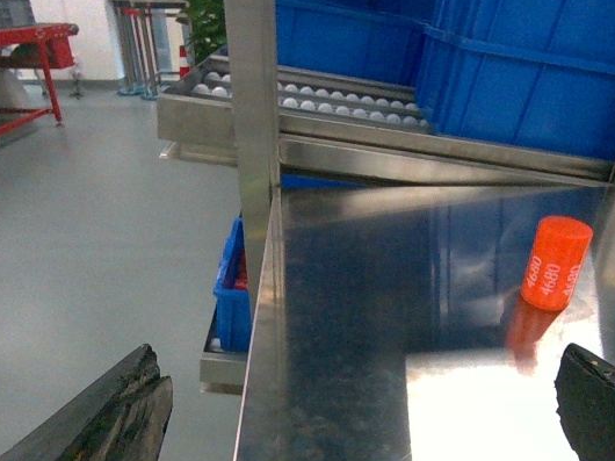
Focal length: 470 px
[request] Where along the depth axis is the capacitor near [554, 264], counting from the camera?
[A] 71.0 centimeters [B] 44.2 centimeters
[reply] [B]
